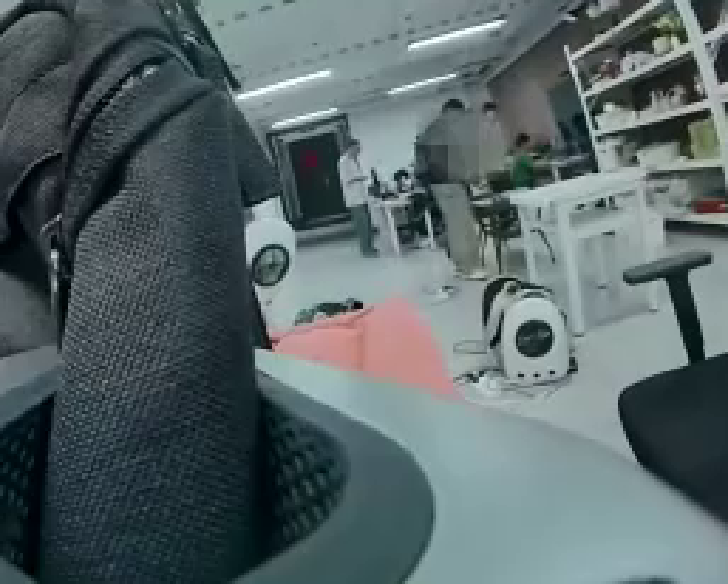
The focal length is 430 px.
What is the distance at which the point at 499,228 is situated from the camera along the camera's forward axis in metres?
4.624

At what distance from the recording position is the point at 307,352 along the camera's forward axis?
0.922 m

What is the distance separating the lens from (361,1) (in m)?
3.892

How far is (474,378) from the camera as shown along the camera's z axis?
2.488m

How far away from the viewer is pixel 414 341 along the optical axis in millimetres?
903

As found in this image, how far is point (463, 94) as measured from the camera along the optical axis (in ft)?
21.641

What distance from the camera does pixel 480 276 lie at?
4.539 metres

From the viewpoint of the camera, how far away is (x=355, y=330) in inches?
38.46

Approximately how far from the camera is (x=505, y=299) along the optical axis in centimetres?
249.7
